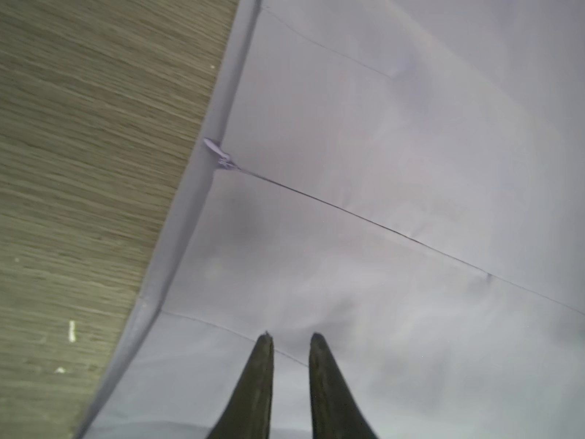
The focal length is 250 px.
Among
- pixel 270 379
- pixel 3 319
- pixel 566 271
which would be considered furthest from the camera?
pixel 566 271

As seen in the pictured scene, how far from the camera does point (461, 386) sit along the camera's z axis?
0.560 feet

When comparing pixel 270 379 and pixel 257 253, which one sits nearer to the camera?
pixel 270 379

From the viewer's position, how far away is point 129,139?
0.408 feet

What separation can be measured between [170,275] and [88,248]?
41 mm

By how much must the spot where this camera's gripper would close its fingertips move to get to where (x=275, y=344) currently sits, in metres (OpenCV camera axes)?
(-0.008, 0.021, 0.049)

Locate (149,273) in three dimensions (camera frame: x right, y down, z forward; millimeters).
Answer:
(-76, 26, 129)

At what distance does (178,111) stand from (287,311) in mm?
122

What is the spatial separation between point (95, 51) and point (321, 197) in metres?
0.139

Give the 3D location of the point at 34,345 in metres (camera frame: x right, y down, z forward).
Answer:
(-0.123, 0.056, 0.116)

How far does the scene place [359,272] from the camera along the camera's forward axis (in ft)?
0.505

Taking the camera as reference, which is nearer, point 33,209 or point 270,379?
point 270,379

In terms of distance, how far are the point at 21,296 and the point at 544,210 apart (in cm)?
33.9

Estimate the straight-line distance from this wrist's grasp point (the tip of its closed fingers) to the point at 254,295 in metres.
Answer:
0.050

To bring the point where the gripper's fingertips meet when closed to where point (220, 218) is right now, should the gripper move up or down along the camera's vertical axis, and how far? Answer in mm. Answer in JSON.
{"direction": "up", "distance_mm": 48}

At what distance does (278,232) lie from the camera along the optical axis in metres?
0.144

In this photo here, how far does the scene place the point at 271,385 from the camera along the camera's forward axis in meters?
0.084

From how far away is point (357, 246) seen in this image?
154mm

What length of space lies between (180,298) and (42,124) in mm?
104

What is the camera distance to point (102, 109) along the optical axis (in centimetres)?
12.1

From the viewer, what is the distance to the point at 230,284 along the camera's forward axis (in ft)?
0.457

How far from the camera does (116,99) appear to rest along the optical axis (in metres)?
0.122

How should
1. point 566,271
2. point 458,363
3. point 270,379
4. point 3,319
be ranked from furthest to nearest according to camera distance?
1. point 566,271
2. point 458,363
3. point 3,319
4. point 270,379

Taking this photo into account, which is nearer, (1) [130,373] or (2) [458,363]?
(1) [130,373]

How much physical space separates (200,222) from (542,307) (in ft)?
0.838

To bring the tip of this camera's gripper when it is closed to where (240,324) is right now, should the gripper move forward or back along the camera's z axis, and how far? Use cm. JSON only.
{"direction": "forward", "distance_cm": 4.4}

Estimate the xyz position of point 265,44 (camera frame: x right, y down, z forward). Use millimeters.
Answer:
(-16, -96, 140)
